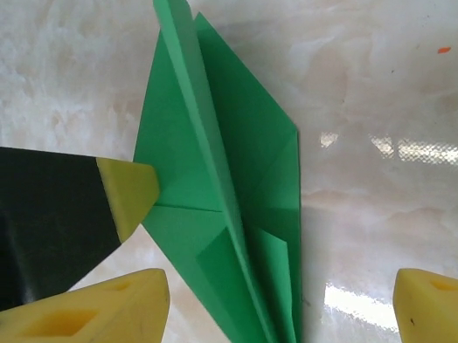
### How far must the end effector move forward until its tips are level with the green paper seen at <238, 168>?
8 centimeters

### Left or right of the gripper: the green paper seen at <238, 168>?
left

